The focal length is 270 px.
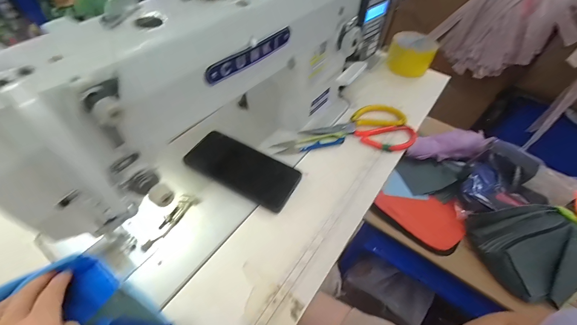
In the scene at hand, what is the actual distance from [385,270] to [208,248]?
1.863ft

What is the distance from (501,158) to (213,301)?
0.680 m

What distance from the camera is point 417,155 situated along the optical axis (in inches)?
27.89

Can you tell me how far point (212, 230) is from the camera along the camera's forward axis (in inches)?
13.54

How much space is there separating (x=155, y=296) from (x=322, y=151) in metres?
0.286

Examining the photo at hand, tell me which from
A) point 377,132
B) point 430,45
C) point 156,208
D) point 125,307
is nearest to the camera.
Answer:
point 125,307

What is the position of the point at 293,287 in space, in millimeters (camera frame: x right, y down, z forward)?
(6, 140, 306)

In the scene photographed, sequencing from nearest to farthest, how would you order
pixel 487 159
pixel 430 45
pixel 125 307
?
pixel 125 307
pixel 430 45
pixel 487 159

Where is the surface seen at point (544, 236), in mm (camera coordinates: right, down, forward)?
(494, 143, 525)

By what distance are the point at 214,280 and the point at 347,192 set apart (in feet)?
0.689

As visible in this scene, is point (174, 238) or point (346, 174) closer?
point (174, 238)

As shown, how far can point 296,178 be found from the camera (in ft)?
1.290

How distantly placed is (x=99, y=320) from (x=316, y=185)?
0.282 m

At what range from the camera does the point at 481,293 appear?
53.4 cm

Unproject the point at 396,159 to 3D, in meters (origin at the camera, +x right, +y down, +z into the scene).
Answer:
(0.172, -0.004, 0.436)

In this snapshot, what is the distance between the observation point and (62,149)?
0.483 feet

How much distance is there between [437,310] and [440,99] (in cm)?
105.9

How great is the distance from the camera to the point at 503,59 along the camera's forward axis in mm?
976

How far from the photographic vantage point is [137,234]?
331mm

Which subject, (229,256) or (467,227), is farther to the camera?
(467,227)

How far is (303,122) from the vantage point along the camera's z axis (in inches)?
17.75

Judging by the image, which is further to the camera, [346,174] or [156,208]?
[346,174]

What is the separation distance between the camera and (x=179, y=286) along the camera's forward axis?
11.80 inches
